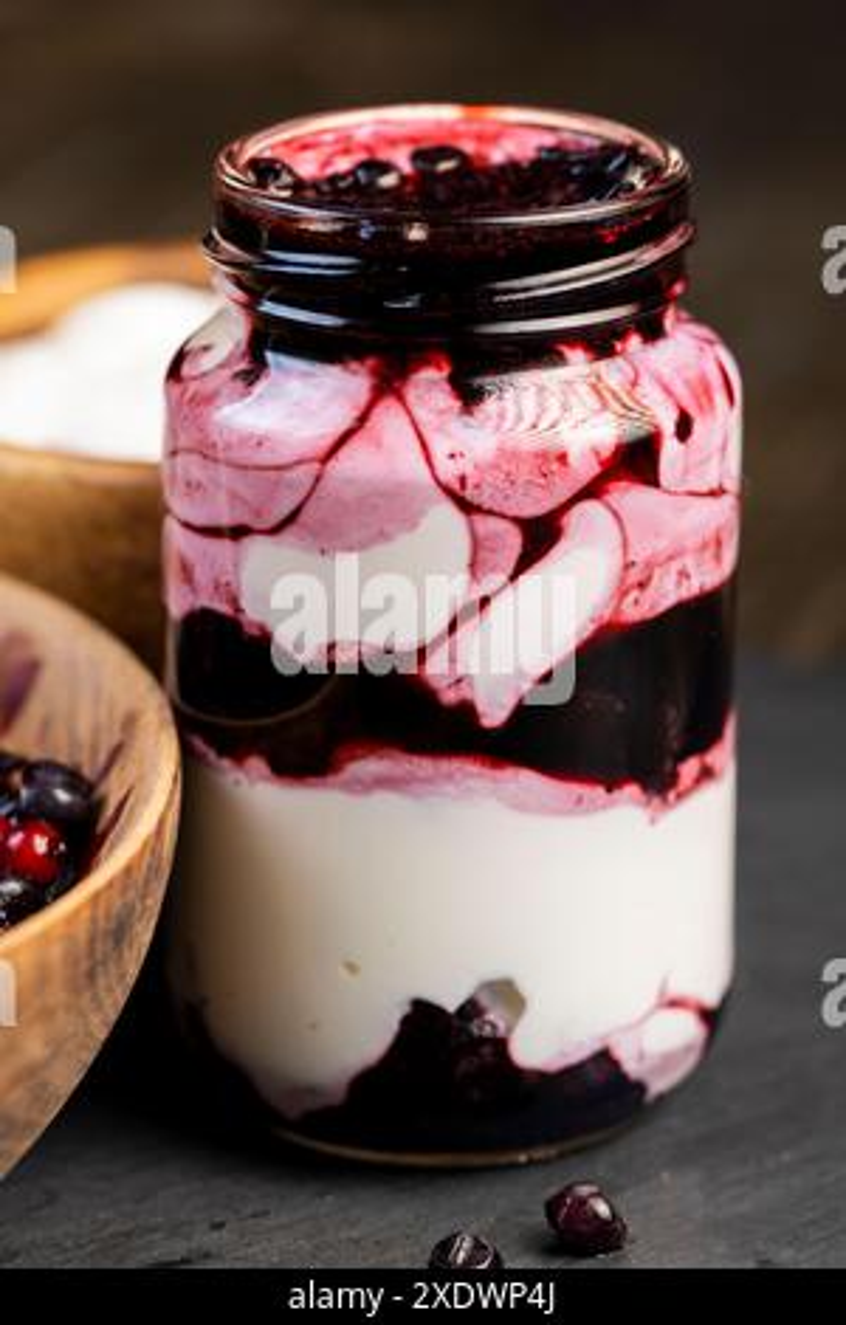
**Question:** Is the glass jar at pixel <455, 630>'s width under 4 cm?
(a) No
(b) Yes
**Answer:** a

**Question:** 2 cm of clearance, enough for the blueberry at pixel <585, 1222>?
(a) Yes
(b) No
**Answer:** a

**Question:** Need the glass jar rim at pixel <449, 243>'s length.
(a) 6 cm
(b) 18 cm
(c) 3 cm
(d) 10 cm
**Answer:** a

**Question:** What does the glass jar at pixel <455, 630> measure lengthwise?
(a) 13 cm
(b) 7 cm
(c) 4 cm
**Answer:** a

